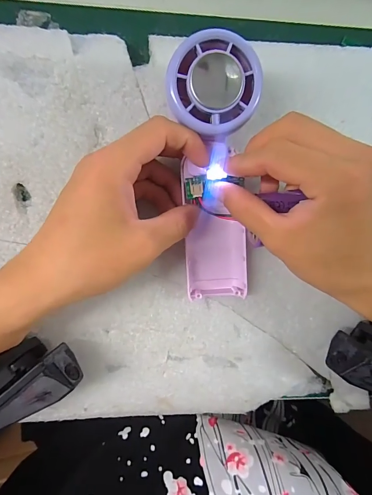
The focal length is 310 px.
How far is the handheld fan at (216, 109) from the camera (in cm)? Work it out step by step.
Opposite edges: (214, 28), (214, 295)
Physical size ≈ 17.5 cm
Apparent size = 295 - 28 = 267 px
Depth = focal length * physical size / apparent size = 310 * 17.5 / 267 = 20.3 cm
